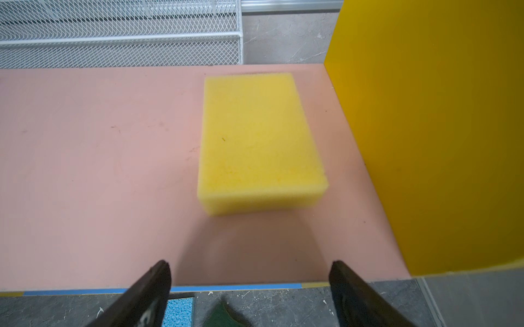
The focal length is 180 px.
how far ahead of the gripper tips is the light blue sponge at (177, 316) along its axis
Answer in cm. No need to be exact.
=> 16 centimetres
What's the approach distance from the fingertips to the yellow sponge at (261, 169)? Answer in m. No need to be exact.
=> 0.03 metres
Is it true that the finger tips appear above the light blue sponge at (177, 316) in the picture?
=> yes
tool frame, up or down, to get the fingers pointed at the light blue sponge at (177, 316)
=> down
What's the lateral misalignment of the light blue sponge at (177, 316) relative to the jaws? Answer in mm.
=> left: 157 millimetres
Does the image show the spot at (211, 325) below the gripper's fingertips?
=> yes
